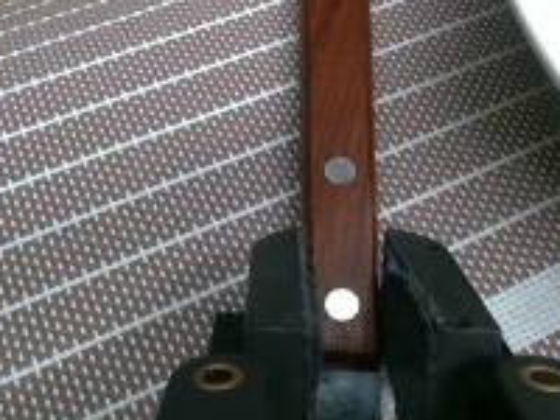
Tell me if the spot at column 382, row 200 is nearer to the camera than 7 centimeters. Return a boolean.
false
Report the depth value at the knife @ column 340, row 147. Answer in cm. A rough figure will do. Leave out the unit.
10
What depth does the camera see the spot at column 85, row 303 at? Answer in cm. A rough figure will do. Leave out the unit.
11
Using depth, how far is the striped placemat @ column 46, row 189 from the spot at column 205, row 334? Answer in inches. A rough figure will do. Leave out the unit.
2
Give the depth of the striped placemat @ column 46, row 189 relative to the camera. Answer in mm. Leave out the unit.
124
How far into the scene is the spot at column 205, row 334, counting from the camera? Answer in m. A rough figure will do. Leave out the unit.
0.11
